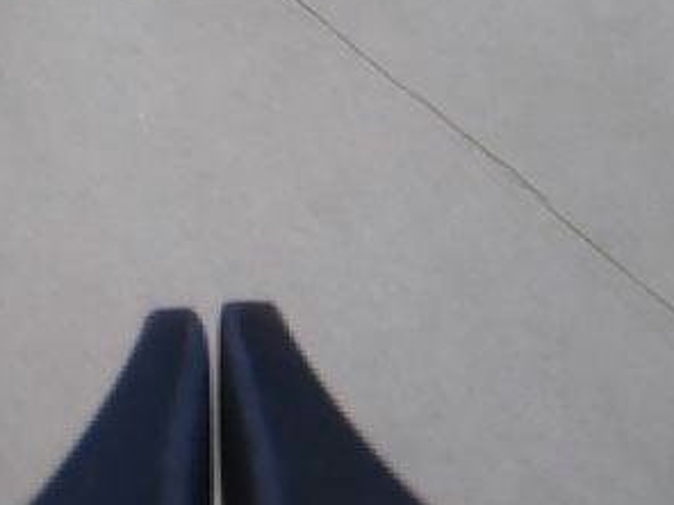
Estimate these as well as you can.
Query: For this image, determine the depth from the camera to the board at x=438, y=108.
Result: 346 mm.
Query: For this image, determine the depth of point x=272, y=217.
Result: 330 mm.
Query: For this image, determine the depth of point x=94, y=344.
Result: 315 mm.
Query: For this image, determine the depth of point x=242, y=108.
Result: 343 mm.
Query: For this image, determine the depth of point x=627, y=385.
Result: 317 mm.
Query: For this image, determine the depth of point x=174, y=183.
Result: 333 mm.
